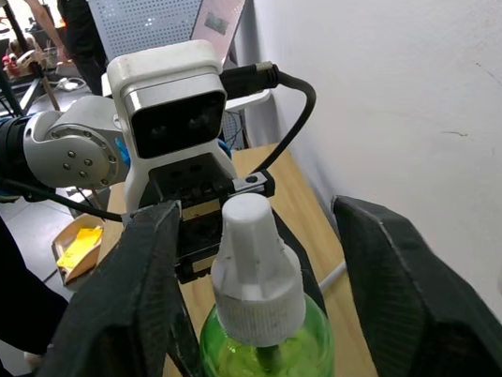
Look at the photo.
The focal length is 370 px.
- To land on the small white cap at <257, 271>, should the bottle at <267, 337> move up or down on screen?
- Up
- Is the 1.3 centimeters finger gap too small to fit the small white cap at <257, 271>? Write 1 for yes and 0 for no.
- 1
